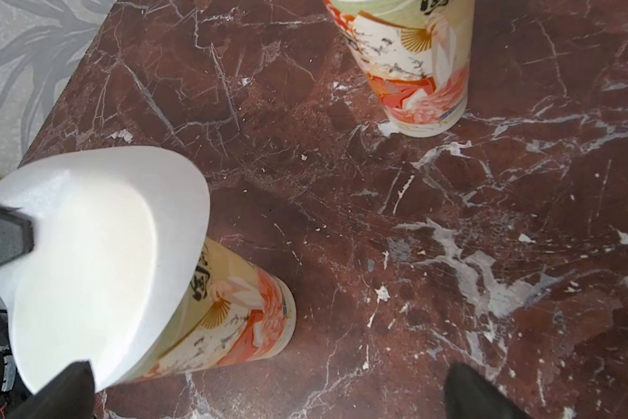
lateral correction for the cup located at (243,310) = left
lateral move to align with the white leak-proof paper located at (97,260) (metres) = left by 0.07
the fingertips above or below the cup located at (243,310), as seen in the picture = below
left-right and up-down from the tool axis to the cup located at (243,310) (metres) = left by 0.01, down by 0.07
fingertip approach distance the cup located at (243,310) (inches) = 3
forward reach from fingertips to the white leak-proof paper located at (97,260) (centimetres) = 6
